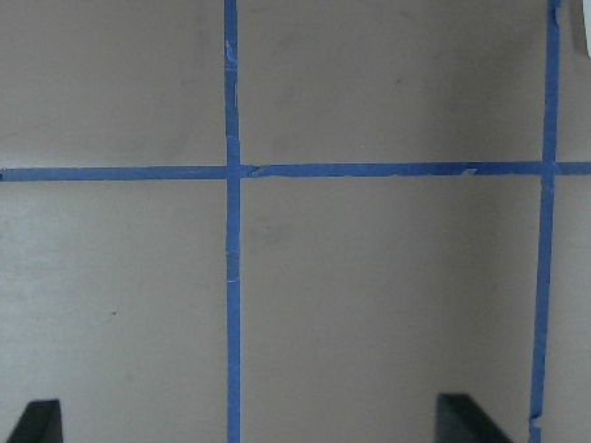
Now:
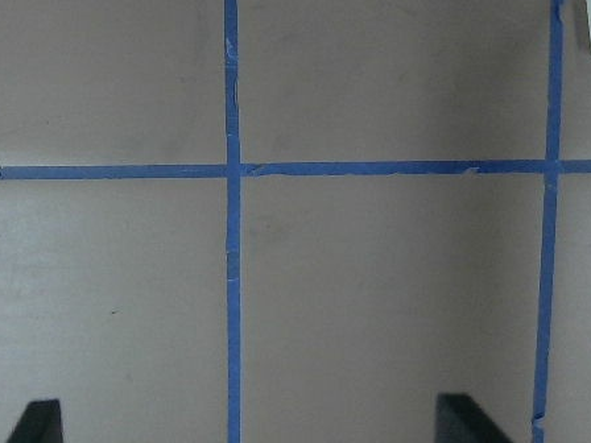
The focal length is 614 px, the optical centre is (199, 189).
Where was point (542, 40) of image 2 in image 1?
[539, 42]
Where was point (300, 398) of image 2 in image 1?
[299, 398]
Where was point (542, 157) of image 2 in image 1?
[539, 159]
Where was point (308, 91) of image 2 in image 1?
[307, 93]
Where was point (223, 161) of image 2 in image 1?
[223, 163]
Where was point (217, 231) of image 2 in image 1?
[216, 232]
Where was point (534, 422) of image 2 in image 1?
[532, 421]
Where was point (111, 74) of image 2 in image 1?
[112, 76]
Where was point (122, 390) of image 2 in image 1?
[122, 390]
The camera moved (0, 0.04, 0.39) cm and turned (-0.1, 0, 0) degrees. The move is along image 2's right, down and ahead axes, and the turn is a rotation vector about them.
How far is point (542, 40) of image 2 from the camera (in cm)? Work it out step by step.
In image 1: (539, 42)
Lens distortion: small
Without the rotation = (539, 42) rotated by (0.1, 0, 0) degrees = (539, 41)
Parallax in x = 539 - 542 = -3 px, too small to triangulate
Depth: about 44.8 cm
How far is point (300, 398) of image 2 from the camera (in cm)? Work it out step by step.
In image 1: (299, 398)
Lens distortion: small
Without the rotation = (299, 398) rotated by (0.1, 0, 0) degrees = (299, 397)
Parallax in x = 299 - 300 = -1 px, too small to triangulate
Depth: about 47.9 cm
